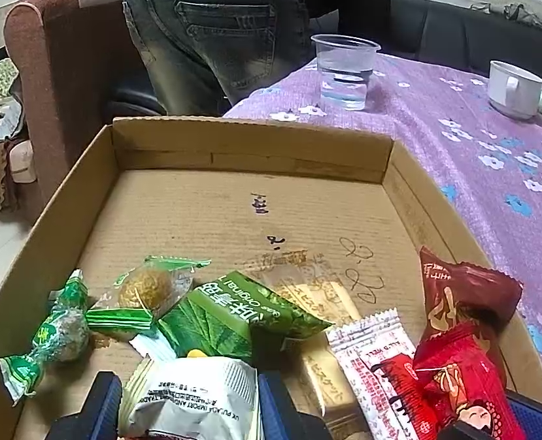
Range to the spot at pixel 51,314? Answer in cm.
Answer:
14.5 cm
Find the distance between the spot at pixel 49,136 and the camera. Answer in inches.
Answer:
43.7 in
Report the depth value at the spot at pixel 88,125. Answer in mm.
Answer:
1170 mm
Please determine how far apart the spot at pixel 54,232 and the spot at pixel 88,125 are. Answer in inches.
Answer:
45.4 in
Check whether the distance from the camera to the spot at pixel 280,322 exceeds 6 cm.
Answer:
yes
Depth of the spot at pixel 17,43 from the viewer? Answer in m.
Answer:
0.931 m
